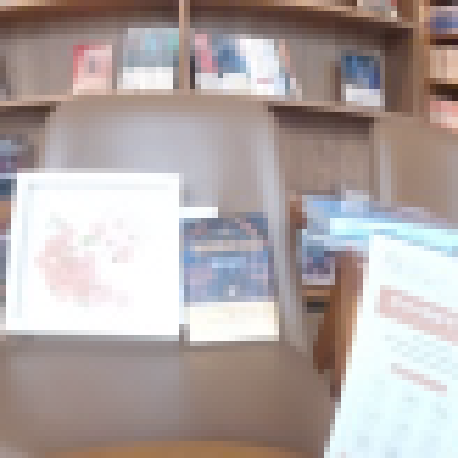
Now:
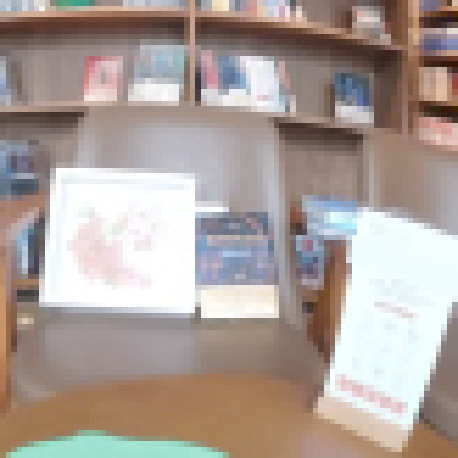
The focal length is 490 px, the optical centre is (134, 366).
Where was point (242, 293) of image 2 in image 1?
[236, 310]
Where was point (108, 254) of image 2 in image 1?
[80, 269]
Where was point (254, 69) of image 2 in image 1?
[252, 51]
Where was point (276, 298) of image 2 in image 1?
[276, 315]
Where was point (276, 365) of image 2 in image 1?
[272, 410]
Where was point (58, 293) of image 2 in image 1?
[24, 317]
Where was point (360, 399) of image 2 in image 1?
out of view
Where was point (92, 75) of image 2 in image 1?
[80, 64]
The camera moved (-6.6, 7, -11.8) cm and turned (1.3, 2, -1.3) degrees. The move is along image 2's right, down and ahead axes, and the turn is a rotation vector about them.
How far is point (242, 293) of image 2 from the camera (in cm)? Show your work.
Match in image 1: (236, 310)
Lens distortion: small
Without the rotation = (236, 310) rotated by (-1.3, -2, 1.3) degrees = (219, 324)
Parallax in y = 324 - 293 = 31 px
Pixels from centre = 324 - 366 = -42 px
Depth = (focal length · move down - pixels from centre · move ahead) / parallax = (490 · 7 - (-42) · (-11.8)) / 31 = (3430 - 495.6) / 31 = 2934.4 / 31 = 94.7 cm
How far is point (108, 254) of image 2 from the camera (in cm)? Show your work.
Match in image 1: (80, 269)
Lens distortion: small
Without the rotation = (80, 269) rotated by (-1.3, -2, 1.3) degrees = (65, 279)
Parallax in x = 65 - 108 = -43 px
Pixels from centre = 65 - 134 = -69 px
Depth = (focal length · move right - pixels from centre · move ahead) / parallax = (490 · (-6.6) - (-69) · (-11.8)) / (-43) = (-3234 - 814.2) / (-43) = -4048.2 / (-43) = 94.1 cm
